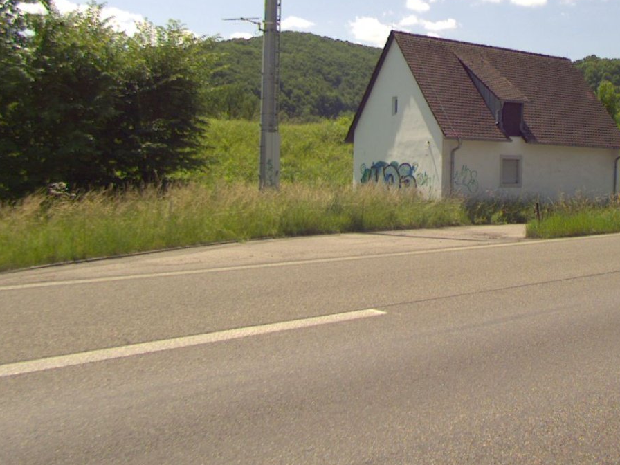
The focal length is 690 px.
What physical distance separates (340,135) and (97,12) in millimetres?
18296

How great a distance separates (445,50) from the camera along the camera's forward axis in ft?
89.6

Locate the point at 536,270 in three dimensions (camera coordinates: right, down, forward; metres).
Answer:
(3.46, 0.58, 10.20)

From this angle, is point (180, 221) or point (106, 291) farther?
point (180, 221)

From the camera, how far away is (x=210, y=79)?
2342 cm

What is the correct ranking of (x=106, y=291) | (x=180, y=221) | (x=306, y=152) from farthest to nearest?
(x=306, y=152)
(x=180, y=221)
(x=106, y=291)

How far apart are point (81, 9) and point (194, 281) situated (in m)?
14.1

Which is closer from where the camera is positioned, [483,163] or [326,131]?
[483,163]

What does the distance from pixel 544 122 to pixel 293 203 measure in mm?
12391

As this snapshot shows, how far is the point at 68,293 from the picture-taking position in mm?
9463

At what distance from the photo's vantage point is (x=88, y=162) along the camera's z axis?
907 inches

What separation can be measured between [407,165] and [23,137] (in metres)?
13.4

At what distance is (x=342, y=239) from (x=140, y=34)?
10.7 m

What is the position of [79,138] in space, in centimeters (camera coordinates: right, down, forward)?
(-595, -241, 1911)

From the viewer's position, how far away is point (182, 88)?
23.4 metres

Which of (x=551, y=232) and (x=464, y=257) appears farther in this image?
(x=551, y=232)

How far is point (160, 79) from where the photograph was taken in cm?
2247

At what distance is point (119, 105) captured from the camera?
906 inches

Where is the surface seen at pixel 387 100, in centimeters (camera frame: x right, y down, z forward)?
(318, -519, 2782)

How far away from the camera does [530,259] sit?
1170cm

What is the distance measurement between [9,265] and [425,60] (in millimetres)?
18359

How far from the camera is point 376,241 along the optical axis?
16.3 meters

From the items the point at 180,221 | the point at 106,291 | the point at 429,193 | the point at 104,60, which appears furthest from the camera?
the point at 429,193
